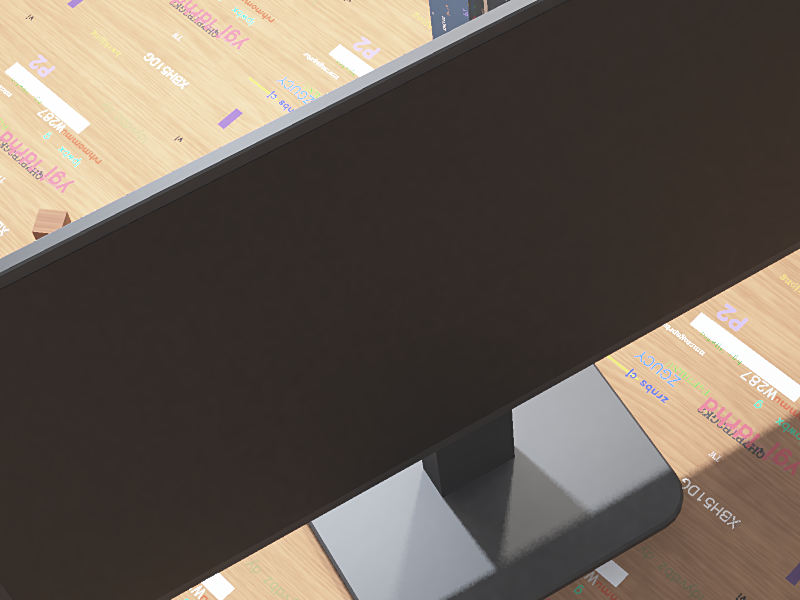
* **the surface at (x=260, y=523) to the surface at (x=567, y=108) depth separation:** 17 cm
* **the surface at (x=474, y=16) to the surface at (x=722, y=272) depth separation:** 22 cm
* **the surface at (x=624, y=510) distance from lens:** 115 cm
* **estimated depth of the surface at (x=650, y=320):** 110 cm
